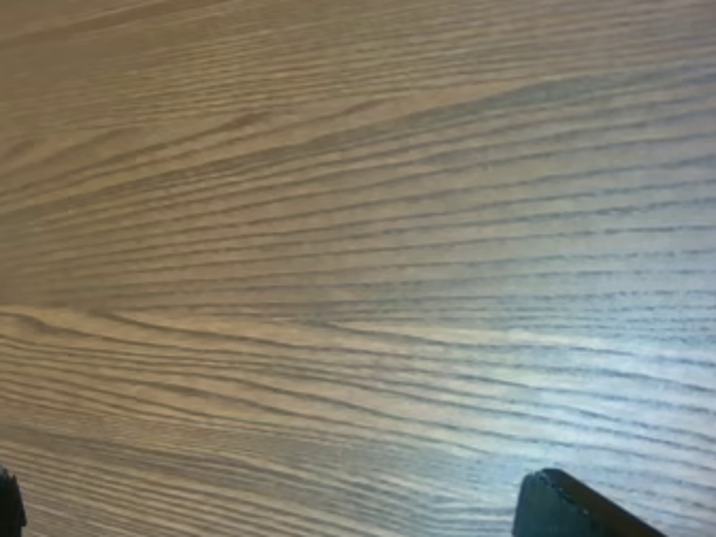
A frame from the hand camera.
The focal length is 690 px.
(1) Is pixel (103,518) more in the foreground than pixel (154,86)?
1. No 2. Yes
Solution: 2. Yes
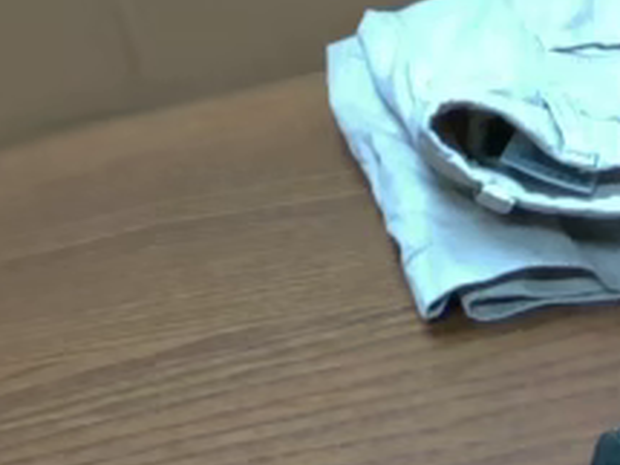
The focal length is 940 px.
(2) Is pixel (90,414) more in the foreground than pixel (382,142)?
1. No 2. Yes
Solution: 2. Yes
